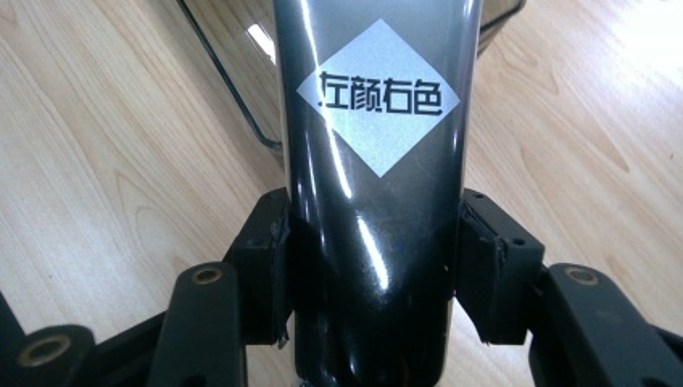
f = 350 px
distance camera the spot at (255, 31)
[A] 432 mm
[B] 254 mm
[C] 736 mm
B
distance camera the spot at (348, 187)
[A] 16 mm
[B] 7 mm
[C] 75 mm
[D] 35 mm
C
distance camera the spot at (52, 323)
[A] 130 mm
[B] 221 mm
B
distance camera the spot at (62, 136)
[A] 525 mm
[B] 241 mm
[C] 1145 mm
B
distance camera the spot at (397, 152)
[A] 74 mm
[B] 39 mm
A
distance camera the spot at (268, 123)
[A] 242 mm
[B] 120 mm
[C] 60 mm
A
